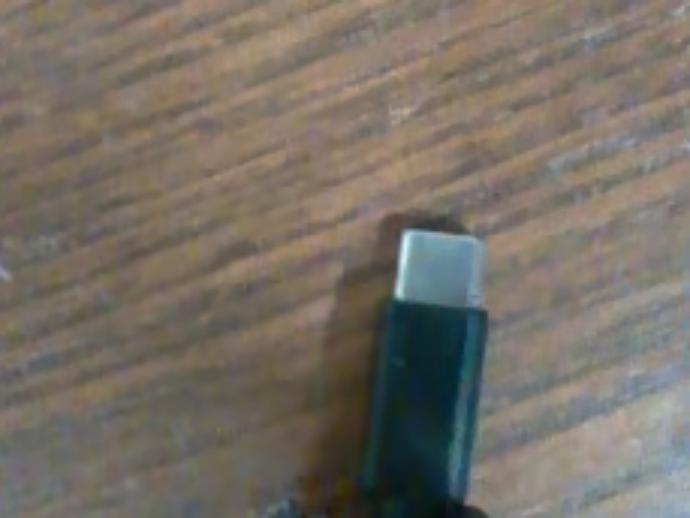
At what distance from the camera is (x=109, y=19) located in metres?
0.102

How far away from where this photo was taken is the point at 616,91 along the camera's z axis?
0.326 feet

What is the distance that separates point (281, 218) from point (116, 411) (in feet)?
0.087

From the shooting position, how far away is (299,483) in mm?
104

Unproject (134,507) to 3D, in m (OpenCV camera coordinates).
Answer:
(-0.022, 0.026, 0.105)

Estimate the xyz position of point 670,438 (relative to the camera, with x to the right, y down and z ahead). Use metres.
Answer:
(0.034, 0.019, 0.101)

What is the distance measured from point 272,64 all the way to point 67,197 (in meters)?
0.026

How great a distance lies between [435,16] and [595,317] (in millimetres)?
35

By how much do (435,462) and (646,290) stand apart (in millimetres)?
29

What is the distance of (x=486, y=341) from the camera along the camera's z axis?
0.102m

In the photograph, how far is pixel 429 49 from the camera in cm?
10.0

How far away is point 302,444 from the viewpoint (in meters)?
0.104

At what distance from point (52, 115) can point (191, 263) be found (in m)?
0.021

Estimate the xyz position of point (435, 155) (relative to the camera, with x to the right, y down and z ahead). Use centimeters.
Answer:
(0.9, -1.1, 10.1)

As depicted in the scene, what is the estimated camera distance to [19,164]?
4.06 inches

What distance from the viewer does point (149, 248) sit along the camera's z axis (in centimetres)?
10.3

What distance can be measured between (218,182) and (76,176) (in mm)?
15

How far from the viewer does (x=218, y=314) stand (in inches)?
4.06
